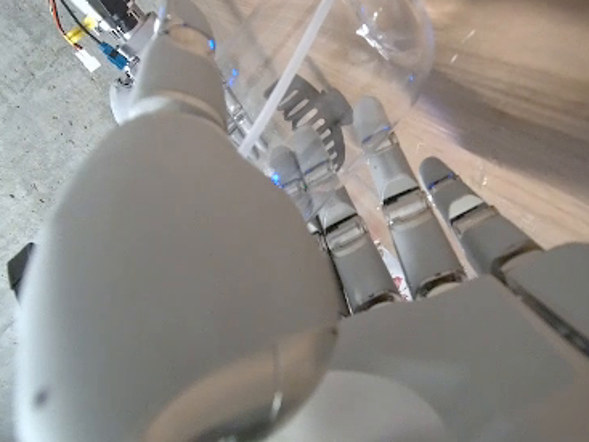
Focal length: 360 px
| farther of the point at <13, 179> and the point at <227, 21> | The point at <13, 179>. |
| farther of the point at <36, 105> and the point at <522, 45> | The point at <36, 105>. |
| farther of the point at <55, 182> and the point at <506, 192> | The point at <55, 182>. |
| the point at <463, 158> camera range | 203 millimetres. |
